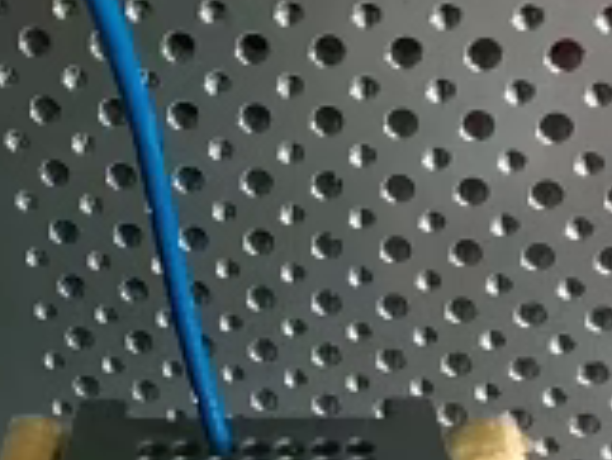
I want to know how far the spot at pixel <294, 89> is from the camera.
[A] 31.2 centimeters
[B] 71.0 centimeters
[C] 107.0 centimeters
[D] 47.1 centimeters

[A]

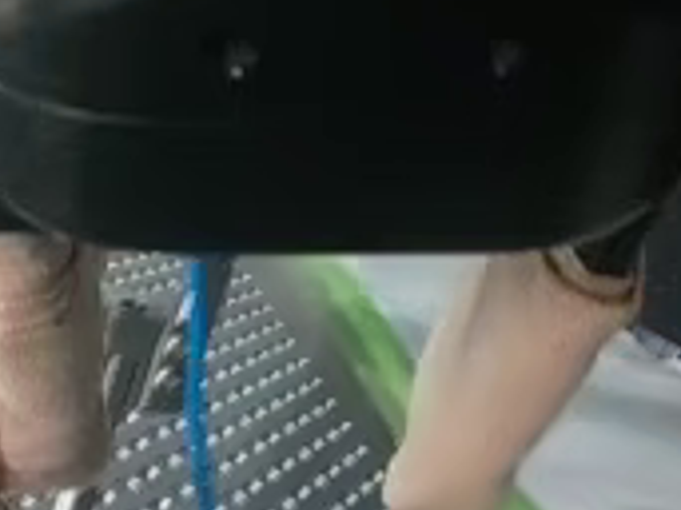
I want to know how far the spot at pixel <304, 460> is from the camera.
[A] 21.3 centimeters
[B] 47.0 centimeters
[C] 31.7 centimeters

[B]

